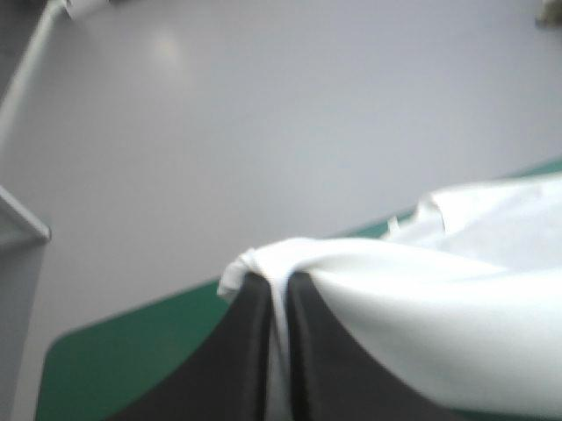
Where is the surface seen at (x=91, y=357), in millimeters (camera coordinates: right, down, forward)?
(-278, 253, 657)

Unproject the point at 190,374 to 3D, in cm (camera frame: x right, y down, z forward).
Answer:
(-1.4, 3.0, 7.1)

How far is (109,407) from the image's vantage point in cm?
59.0

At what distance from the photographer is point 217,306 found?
2.145 ft

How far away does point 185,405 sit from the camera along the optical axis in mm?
61

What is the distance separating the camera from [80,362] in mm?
656

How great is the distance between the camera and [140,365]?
0.622 m

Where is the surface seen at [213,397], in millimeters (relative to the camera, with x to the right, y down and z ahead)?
(-9, 30, 64)

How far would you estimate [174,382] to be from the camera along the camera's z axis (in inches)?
2.72

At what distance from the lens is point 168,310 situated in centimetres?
67.5

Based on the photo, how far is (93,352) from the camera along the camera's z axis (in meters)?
0.662

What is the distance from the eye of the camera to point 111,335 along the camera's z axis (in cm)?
67.3
